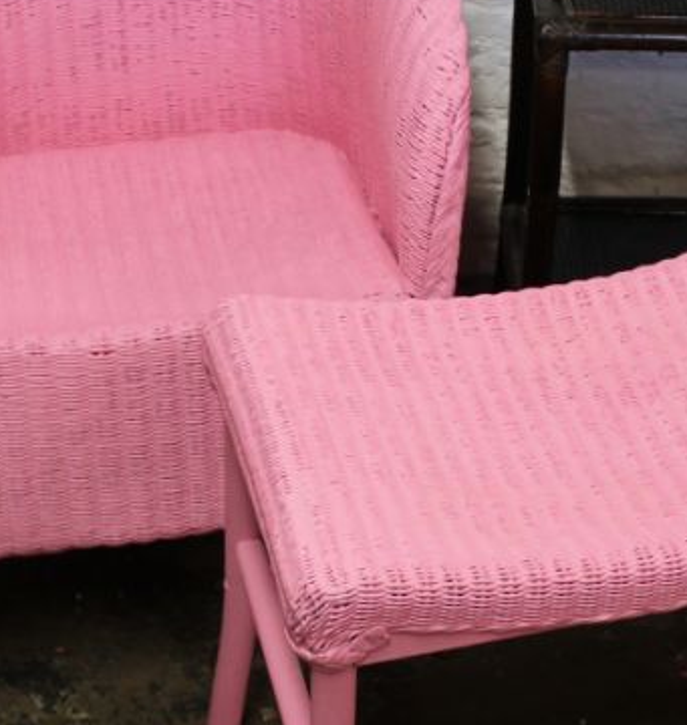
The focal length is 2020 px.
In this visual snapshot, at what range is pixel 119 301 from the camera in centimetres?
175

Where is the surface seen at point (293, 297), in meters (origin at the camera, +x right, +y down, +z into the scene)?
(-0.04, -0.06, 1.72)

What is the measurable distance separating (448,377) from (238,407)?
6.4 inches

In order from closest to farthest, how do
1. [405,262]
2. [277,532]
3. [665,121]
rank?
[277,532] < [405,262] < [665,121]

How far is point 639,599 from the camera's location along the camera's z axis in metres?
1.38

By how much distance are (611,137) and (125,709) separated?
93 centimetres

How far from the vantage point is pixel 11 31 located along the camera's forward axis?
1.94 m

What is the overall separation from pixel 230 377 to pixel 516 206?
29.9 inches

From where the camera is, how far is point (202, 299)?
69.0 inches

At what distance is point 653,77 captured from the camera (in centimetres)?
234

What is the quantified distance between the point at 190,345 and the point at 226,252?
0.15m

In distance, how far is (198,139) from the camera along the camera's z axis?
2.00m

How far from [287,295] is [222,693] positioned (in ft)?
1.21

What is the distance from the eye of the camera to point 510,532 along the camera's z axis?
4.61ft

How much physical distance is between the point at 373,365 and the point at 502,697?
0.49 m

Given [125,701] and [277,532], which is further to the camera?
[125,701]

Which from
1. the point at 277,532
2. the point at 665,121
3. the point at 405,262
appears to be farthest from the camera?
the point at 665,121

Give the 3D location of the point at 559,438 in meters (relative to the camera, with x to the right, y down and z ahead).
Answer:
(0.16, 0.06, 1.50)

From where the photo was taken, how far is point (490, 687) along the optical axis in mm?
1908

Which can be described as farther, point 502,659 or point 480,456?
point 502,659

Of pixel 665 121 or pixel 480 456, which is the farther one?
pixel 665 121

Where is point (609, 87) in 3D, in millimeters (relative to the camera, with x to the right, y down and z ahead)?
(312, -323, 2354)

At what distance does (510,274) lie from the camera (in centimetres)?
217
